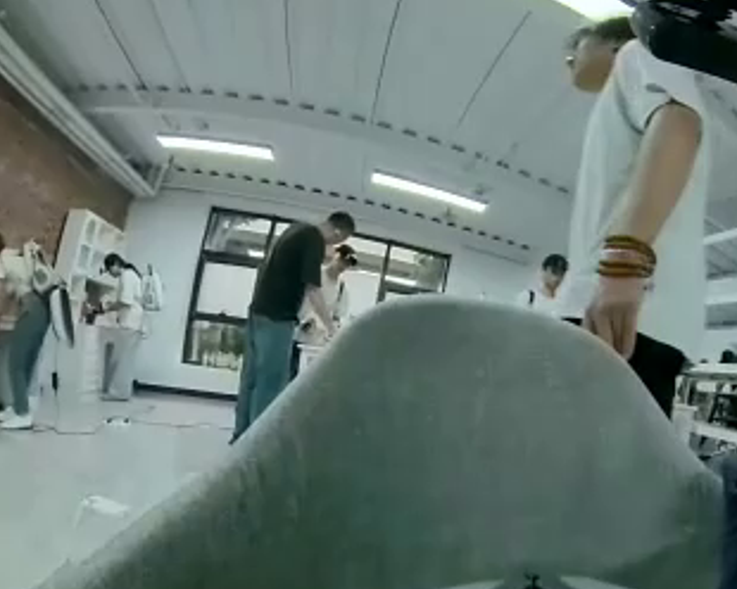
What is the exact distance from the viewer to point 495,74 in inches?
98.04

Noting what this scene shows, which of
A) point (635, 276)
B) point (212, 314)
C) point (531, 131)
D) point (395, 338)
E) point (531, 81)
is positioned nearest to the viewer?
point (395, 338)

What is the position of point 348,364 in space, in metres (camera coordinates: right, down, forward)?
(-0.015, 0.047, 0.252)

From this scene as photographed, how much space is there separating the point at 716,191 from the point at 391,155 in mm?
3216

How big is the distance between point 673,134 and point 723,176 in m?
2.884

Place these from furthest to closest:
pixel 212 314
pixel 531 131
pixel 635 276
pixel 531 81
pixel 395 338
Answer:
1. pixel 212 314
2. pixel 531 131
3. pixel 531 81
4. pixel 635 276
5. pixel 395 338

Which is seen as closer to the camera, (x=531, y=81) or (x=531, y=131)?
(x=531, y=81)

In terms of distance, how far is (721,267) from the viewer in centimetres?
179.4

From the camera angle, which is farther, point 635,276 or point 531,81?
point 531,81

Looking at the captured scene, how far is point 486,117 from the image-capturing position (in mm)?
2981

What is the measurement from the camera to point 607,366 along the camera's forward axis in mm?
260

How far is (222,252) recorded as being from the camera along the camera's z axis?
5415 mm

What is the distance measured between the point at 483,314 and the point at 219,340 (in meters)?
5.517

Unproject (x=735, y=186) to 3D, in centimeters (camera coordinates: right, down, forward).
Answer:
(287.6, -120.0, 205.0)

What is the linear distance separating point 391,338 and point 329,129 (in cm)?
366.0

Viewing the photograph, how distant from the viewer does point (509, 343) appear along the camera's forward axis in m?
0.282

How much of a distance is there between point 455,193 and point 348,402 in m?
3.803

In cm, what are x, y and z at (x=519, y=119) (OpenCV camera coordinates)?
(112.3, -152.7, 284.8)

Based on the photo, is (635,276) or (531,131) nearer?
(635,276)

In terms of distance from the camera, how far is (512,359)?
0.906 feet

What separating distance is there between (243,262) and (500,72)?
4.053m

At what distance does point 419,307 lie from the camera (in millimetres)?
287

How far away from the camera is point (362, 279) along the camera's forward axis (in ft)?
17.209
